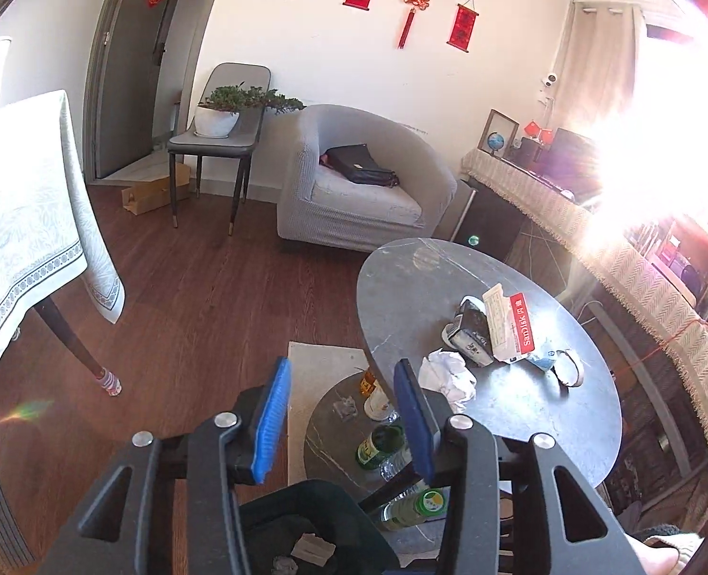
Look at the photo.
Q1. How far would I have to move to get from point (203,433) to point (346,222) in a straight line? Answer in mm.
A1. Close to 1135 millimeters.

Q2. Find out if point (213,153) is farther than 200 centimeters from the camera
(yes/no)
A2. No.

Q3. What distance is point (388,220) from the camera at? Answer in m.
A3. 1.183 meters.

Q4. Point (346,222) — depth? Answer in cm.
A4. Looks like 116.1 centimeters.

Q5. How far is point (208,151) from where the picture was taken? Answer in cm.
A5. The depth is 102.8 centimeters.

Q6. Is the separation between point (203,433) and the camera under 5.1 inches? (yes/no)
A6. Yes.

